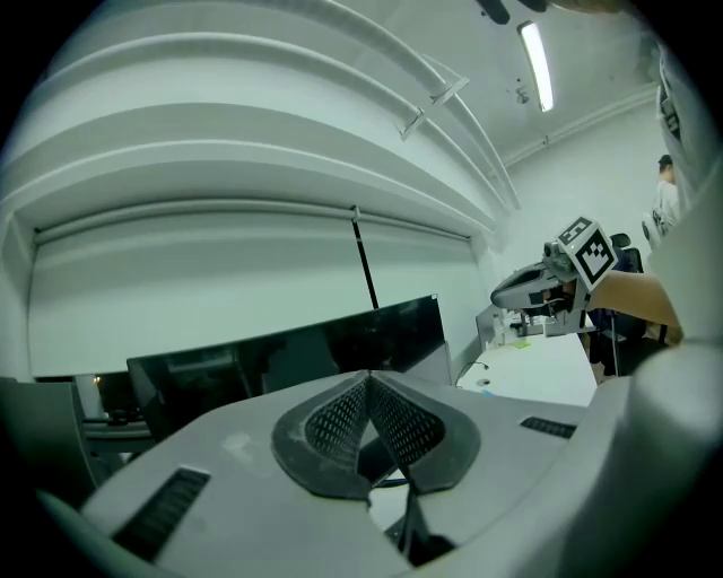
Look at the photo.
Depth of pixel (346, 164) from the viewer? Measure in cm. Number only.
72.5
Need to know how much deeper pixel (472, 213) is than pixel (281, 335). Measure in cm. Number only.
143.8
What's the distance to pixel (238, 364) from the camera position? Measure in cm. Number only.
17.6
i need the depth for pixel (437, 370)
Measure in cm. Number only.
40.1
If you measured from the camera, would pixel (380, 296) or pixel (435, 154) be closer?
pixel (380, 296)
